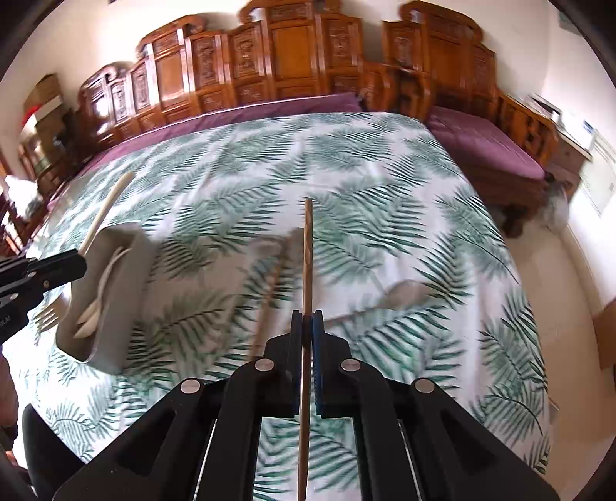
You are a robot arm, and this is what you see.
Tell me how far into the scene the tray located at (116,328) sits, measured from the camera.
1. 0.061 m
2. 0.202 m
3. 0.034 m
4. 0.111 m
2
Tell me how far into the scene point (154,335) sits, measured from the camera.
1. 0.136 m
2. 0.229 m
2
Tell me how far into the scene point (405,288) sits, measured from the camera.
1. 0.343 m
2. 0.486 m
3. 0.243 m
3
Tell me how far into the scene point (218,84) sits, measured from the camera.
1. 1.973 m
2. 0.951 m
2
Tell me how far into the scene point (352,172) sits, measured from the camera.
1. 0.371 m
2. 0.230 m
1
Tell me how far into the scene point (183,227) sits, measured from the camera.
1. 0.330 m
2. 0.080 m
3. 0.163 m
1
